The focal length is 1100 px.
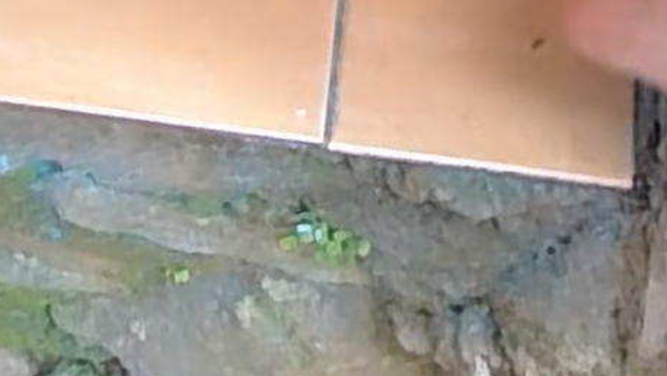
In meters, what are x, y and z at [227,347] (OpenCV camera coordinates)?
(-0.061, 0.091, 0.628)

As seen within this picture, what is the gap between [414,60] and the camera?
41.6 centimetres

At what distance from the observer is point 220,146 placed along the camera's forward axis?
1.373 ft

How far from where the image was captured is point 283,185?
0.445 meters

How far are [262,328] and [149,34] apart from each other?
0.794ft

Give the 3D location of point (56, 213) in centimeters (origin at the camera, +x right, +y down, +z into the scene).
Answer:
(-12.7, 1.2, 49.5)

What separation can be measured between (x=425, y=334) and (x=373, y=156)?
6.45 inches

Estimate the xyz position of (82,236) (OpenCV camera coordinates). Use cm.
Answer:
(-12.0, 2.4, 52.0)

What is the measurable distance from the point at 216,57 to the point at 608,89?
145mm

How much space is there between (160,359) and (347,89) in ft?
1.080

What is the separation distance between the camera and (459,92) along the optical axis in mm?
415

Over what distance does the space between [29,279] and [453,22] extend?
0.302m

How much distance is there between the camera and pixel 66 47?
1.286 feet

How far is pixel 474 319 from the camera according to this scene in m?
0.507

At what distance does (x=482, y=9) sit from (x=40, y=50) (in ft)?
0.547

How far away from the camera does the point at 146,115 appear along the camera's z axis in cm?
39.3

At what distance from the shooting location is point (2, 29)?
39.1 centimetres

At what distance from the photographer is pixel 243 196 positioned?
0.459 meters
